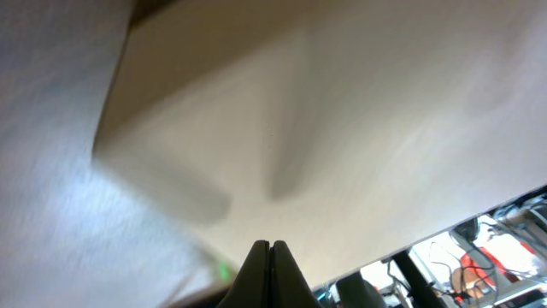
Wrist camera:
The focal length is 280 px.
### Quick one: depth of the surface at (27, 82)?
I'd say 14.8 cm.

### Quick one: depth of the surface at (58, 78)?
I'd say 15.0 cm.

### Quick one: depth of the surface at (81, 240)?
I'd say 23.5 cm.

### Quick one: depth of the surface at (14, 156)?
I'd say 17.1 cm.

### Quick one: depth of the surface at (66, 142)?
I'd say 17.5 cm.

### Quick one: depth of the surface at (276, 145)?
I'd say 11.5 cm.

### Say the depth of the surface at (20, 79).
14.6 cm, roughly.

